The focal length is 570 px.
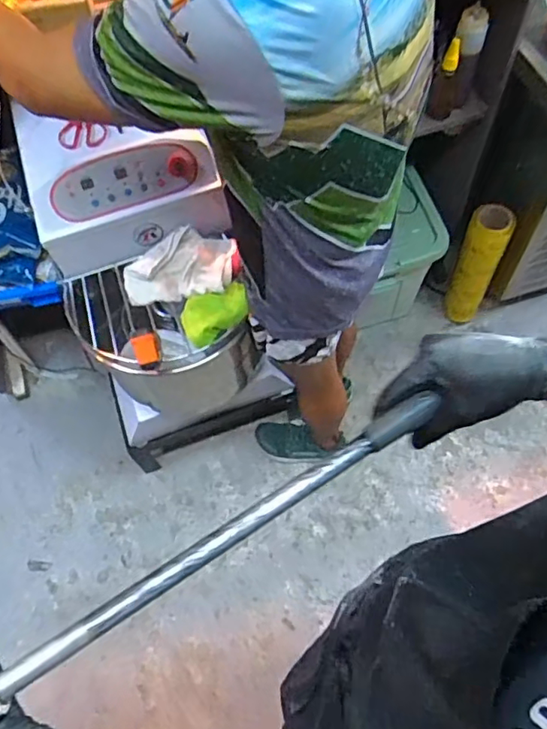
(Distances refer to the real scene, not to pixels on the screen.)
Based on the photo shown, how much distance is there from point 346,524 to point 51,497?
0.87 m

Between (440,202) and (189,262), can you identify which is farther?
(440,202)

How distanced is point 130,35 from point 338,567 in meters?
1.36

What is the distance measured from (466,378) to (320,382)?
748 millimetres

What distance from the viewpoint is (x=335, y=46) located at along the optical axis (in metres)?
0.56

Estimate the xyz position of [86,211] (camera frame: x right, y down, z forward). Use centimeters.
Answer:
(-34.5, -28.3, 104.6)

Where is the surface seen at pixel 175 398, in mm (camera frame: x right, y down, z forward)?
(-248, 86, 1428)

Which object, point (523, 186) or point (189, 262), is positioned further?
point (523, 186)

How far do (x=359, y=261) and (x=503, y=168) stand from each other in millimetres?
798

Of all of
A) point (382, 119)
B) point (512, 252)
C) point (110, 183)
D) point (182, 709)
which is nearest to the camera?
point (382, 119)

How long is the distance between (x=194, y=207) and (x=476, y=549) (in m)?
0.87

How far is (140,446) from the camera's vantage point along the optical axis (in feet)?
5.06

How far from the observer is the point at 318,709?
50.0 centimetres

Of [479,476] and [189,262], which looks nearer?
[189,262]

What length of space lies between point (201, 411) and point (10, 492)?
26.35 inches

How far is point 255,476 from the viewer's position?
1644 mm

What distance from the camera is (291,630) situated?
1464mm

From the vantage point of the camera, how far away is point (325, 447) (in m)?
1.62

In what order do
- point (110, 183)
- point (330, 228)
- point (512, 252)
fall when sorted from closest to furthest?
point (330, 228), point (110, 183), point (512, 252)

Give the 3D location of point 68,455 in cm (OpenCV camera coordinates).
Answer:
(-62.9, 27.8, 173.7)

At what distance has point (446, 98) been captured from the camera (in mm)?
1397

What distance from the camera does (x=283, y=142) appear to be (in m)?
0.64

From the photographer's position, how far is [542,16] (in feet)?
4.09
